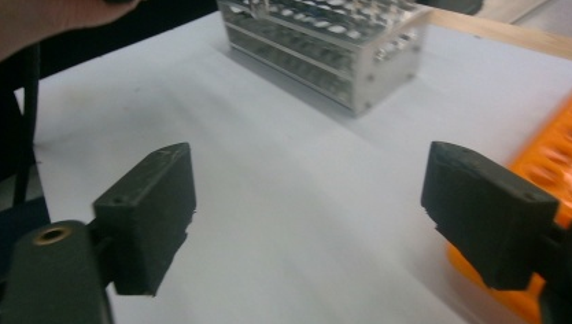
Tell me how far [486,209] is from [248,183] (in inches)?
7.89

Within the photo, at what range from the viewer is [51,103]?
1.279ft

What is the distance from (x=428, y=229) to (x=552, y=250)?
15.3cm

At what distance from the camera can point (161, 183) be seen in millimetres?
78

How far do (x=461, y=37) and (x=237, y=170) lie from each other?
332 mm

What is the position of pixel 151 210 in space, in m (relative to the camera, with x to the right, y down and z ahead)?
(-0.033, 0.012, 0.073)

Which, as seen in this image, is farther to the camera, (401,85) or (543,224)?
(401,85)

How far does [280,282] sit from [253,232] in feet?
0.14

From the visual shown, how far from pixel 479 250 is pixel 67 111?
44.6 centimetres

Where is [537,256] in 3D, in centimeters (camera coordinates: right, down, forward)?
(5.6, 2.1, 6.6)

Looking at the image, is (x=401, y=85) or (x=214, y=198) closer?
(x=214, y=198)

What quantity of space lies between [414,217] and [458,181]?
0.15m

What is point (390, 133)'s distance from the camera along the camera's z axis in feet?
0.90

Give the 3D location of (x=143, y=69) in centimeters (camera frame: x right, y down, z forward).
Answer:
(-20.3, -13.2, 42.4)

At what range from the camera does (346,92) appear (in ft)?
0.95

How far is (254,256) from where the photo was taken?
20.8cm

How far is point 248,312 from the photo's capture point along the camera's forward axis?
183 millimetres

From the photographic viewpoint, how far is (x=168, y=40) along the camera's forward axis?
484mm

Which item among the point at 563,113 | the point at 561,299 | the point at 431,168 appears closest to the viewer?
the point at 561,299

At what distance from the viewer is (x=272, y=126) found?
0.30 m

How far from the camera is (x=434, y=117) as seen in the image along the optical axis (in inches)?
11.13

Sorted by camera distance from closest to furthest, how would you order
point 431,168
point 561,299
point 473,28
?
point 561,299
point 431,168
point 473,28

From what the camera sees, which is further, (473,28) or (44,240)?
(473,28)
